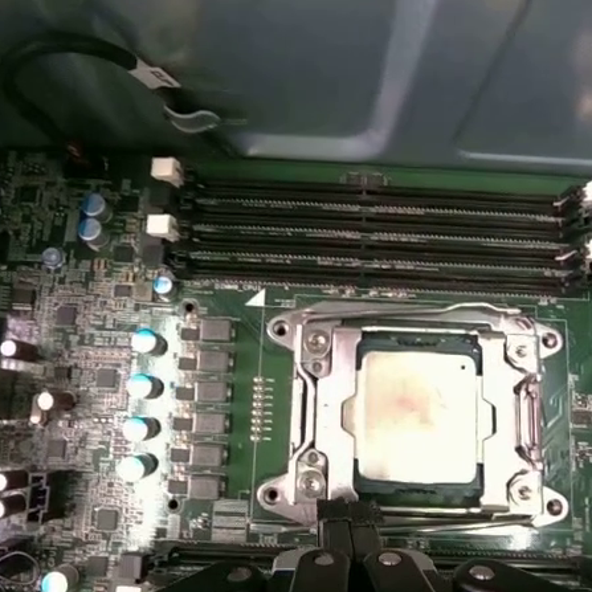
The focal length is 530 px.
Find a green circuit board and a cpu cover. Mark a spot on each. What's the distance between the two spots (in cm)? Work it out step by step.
Green circuit board: at (66, 326), depth ≈ 18.1 cm
Cpu cover: at (514, 439), depth ≈ 17.1 cm
Gap across the image ≈ 15.6 cm
Depth gap = 18.1 - 17.1 = 1.0 cm
Distance = sqrt(gap across the image^2 + depth gap^2) = sqrt(15.6^2 + 1.0^2) = 15.6 cm
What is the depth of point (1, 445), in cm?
17.4
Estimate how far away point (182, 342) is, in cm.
18.1
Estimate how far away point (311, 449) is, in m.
0.172
